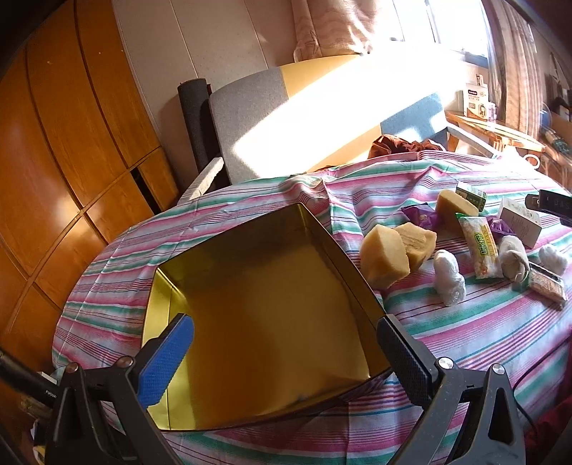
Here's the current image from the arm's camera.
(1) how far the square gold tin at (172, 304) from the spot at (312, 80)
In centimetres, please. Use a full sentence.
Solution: Between the square gold tin at (172, 304) and the spot at (312, 80), the distance is 98.1 centimeters.
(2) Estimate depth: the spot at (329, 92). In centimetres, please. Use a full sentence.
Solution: The estimated depth of the spot at (329, 92) from the camera is 76.1 centimeters.
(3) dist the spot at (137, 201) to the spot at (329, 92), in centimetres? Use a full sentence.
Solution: Measured in 3D, the distance from the spot at (137, 201) to the spot at (329, 92) is 109.1 centimeters.
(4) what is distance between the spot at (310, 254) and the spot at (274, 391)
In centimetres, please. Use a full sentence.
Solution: Taking depth into account, the spot at (310, 254) and the spot at (274, 391) are 20.1 centimeters apart.
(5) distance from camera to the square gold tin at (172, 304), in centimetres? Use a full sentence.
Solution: The camera is separated from the square gold tin at (172, 304) by 33.0 centimeters.
